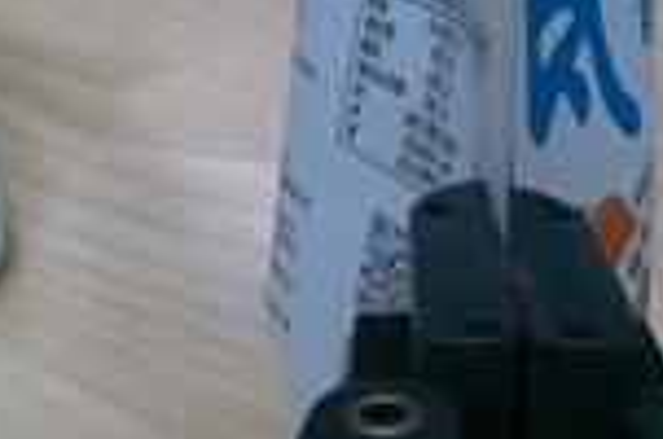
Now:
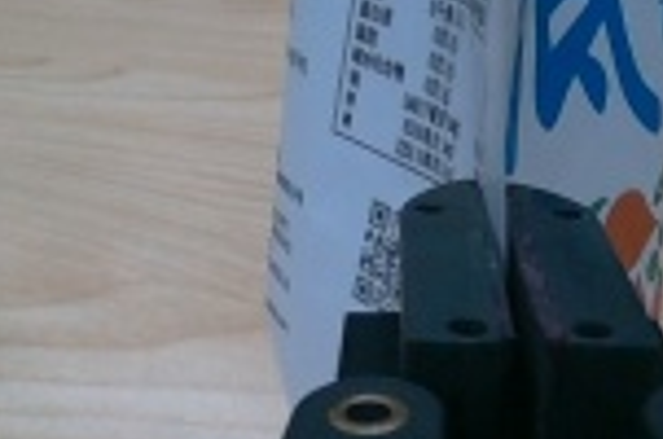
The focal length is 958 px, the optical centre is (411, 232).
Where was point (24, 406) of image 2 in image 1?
[229, 277]
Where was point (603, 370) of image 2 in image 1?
on the gripper
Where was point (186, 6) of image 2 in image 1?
out of view
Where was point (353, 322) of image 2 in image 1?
on the gripper
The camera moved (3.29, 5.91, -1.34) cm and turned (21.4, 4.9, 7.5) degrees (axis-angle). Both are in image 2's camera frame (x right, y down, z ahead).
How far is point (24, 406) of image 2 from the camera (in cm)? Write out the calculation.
Match in image 1: (229, 277)
Lens distortion: small
Without the rotation = (229, 277) rotated by (-21.4, -4.9, -7.5) degrees = (153, 698)
Parallax in y = 698 − 406 = 292 px
Pixels from centre = 698 − 232 = 466 px
Depth = (focal length × move down − pixels from centre × move ahead) / parallax = (958 × 5.91 − 466 × (-1.34)) / 292 = (5661.78 − (-624.44)) / 292 = 6286.22 / 292 = 21.5 cm
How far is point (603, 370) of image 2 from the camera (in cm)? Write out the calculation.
Match in image 1: it moves with the camera, so can't triangulate
Estimated depth ≈ 7.5 cm
